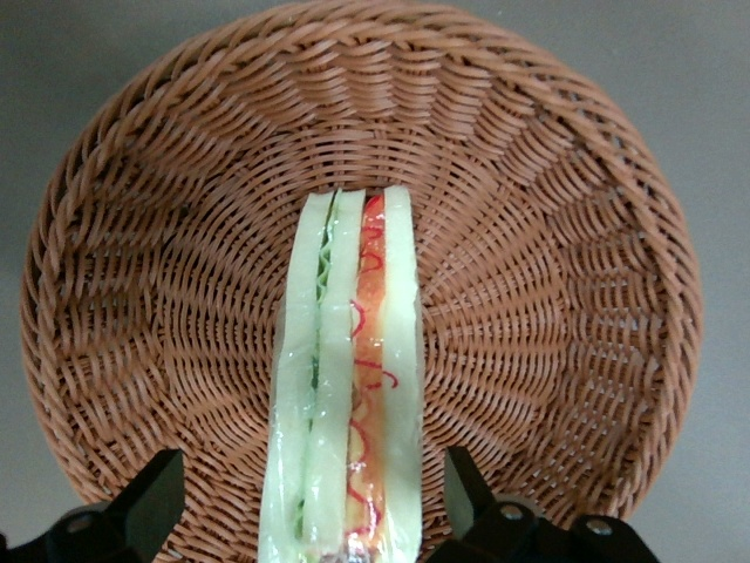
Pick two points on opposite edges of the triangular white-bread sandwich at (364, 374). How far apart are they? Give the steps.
Real size ≈ 5.2 cm
Opposite edges: (273, 373), (422, 376)
Size in pixels = √((422 - 273)² + (376 - 373)²) = 149 px
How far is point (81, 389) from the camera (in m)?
0.21
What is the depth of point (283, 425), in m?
0.15
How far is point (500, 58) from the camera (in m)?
0.17
